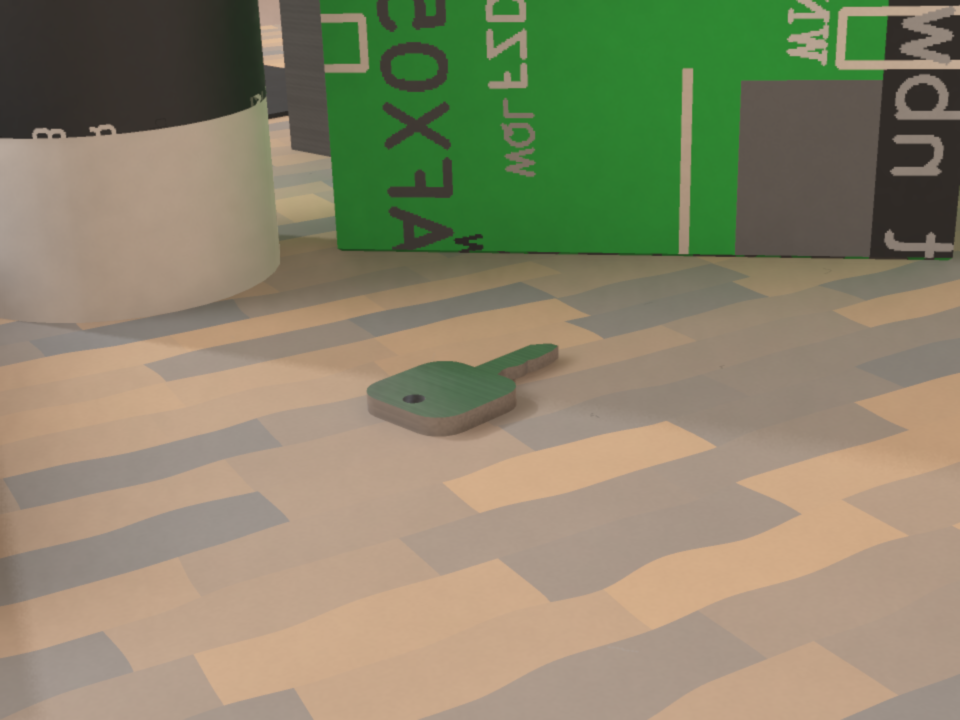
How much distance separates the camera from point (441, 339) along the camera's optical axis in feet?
0.90

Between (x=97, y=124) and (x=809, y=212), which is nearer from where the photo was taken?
(x=97, y=124)

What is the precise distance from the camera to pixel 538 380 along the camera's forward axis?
0.25 m

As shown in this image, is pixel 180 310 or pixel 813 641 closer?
pixel 813 641

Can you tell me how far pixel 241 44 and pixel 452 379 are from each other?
10.0cm

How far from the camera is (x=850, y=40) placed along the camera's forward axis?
0.981 ft

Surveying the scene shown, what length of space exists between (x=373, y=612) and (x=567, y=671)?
1.13 inches

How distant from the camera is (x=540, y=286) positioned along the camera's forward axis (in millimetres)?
306

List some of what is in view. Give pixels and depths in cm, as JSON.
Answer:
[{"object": "key", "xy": [455, 392], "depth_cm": 24.0}]

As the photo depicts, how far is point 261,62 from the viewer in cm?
31.0

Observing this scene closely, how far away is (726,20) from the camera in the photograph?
0.30 meters

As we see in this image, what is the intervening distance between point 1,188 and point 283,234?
0.09 metres

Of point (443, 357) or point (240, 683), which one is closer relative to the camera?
point (240, 683)

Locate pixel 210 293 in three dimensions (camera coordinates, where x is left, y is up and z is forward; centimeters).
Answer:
(6.0, 1.5, 30.1)

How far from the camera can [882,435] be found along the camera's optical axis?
226mm

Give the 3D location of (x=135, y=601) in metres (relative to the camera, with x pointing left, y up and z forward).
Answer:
(0.047, -0.033, 0.184)

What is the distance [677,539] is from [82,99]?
0.16 meters

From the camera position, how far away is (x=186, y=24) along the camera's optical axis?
0.922ft
